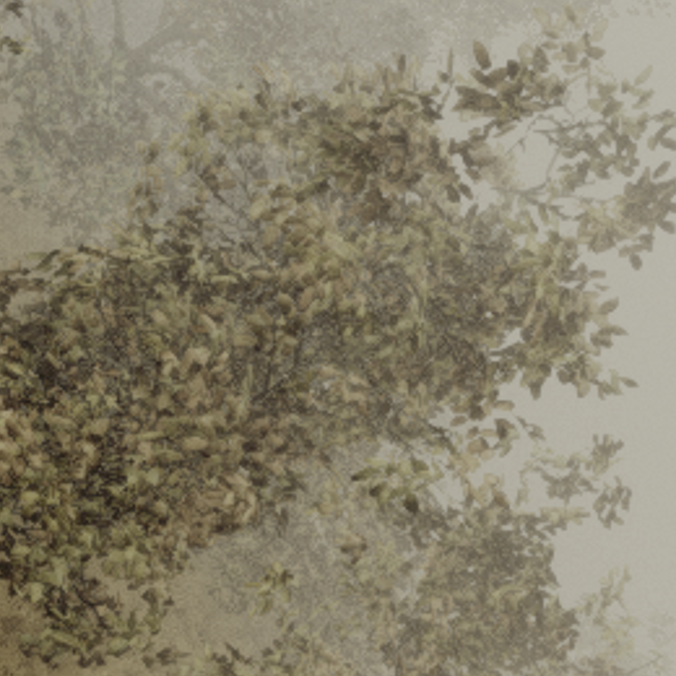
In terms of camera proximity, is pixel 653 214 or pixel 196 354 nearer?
pixel 196 354

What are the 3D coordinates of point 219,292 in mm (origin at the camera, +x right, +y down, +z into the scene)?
(-1093, -349, 7595)

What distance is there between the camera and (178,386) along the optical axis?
636 centimetres

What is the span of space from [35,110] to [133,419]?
10.8 metres

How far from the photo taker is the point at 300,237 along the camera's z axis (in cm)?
584

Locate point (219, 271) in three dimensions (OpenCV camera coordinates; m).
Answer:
(-1.08, -0.53, 7.55)

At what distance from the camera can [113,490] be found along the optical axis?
5.85 metres

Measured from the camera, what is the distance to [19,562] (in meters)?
6.07

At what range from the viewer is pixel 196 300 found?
748cm

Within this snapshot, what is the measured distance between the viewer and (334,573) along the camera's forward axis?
1353 centimetres

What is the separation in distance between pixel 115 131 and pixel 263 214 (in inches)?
415

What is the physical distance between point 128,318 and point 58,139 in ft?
31.6

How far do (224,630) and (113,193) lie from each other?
28.6 ft

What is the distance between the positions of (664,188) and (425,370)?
9.07 feet

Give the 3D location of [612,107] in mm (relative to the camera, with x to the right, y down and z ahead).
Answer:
(2078, -1686, 7044)

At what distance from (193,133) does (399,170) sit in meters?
2.30

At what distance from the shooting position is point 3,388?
6.54 m

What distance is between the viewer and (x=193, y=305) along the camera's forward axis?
7.45 metres

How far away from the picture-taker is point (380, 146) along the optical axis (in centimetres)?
588
